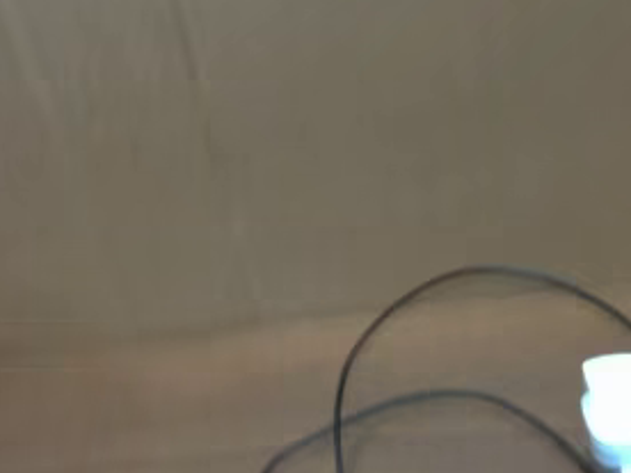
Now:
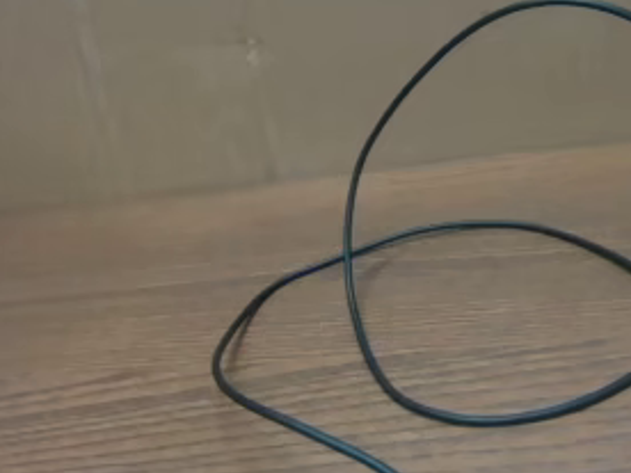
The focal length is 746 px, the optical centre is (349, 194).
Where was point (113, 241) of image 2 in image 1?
[117, 394]
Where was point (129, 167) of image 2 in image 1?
[123, 312]
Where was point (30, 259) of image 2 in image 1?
[42, 415]
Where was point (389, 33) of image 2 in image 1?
[362, 204]
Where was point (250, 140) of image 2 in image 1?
[236, 289]
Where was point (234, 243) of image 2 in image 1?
[230, 404]
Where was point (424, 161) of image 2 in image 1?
[393, 305]
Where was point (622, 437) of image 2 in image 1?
out of view
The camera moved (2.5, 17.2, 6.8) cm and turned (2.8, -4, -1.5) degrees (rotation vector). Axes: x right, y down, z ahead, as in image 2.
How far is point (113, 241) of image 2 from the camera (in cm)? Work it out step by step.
Same point in image 1: (117, 394)
Lens distortion: small
Corrected for the turn = (117, 394) rotated by (-2.8, 4, 1.5) degrees = (165, 424)
Disparity in y = 424 − 241 = 183 px
Pixels from centre = 424 − 194 = 230 px
Depth = (focal length × move down − pixels from centre × move ahead) ÷ disparity = (746 × 17.2 − 230 × 6.8) ÷ 183 = (12831.2 − 1564) ÷ 183 = 11267.2 ÷ 183 = 61.6 cm
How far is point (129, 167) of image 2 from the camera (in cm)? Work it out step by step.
Same point in image 1: (123, 312)
Lens distortion: small
Corrected for the turn = (123, 312) rotated by (-2.8, 4, 1.5) degrees = (174, 342)
Disparity in y = 342 − 167 = 175 px
Pixels from centre = 342 − 194 = 148 px
Depth = (focal length × move down − pixels from centre × move ahead) ÷ disparity = (746 × 17.2 − 148 × 6.8) ÷ 175 = (12831.2 − 1006.4) ÷ 175 = 11824.8 ÷ 175 = 67.6 cm
